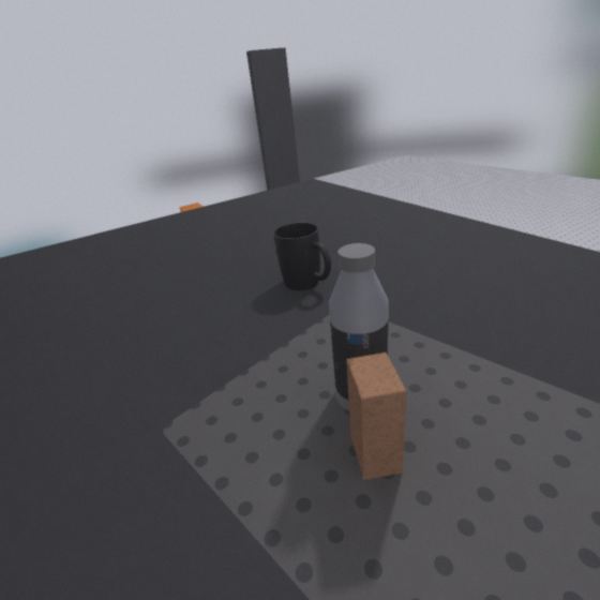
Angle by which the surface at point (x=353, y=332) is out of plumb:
0°
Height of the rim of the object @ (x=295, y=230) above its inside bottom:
85 millimeters
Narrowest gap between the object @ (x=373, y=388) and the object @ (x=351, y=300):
23 millimeters
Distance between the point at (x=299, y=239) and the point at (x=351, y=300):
255 millimeters
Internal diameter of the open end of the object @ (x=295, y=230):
67 millimeters
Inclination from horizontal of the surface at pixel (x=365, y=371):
0°
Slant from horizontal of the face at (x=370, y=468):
90°
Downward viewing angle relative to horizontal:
30°
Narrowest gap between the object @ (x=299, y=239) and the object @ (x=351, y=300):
189 millimeters
